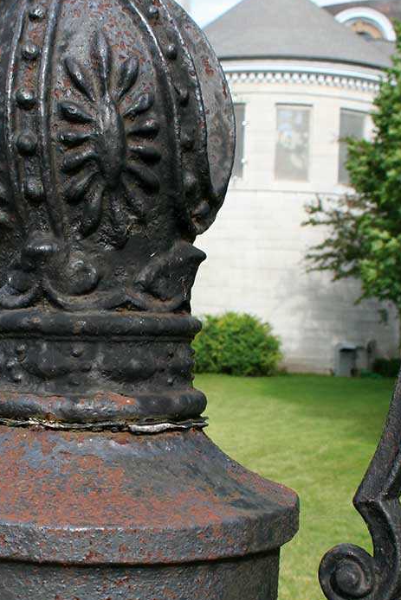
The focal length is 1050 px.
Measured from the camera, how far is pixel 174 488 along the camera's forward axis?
3.72ft

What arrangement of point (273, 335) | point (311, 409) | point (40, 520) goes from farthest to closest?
point (273, 335)
point (311, 409)
point (40, 520)

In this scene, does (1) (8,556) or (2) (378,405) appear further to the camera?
(2) (378,405)

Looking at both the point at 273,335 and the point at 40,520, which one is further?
the point at 273,335

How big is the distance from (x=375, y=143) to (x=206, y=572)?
18.1 metres

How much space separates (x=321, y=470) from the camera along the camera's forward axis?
40.1 feet

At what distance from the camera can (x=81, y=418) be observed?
3.83 ft

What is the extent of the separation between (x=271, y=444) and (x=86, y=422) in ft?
43.4

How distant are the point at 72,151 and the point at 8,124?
0.26 feet

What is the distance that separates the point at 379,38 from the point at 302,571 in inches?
1337

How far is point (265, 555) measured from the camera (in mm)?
1189

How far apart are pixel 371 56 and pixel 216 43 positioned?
4.74 metres

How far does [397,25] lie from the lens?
56.3 ft

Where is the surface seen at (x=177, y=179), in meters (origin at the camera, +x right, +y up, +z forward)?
(-0.03, 0.14, 1.20)

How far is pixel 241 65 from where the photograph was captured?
95.5 ft

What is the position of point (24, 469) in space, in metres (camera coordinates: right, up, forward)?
(-0.19, -0.19, 1.14)

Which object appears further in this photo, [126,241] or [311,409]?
[311,409]

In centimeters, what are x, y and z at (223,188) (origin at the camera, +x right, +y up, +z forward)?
(3, 13, 126)

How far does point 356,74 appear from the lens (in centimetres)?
2977

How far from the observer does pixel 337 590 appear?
1.17 metres

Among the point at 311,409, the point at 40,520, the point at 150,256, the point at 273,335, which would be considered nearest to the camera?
the point at 40,520

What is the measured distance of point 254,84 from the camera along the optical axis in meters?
29.2

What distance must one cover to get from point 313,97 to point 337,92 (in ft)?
2.34
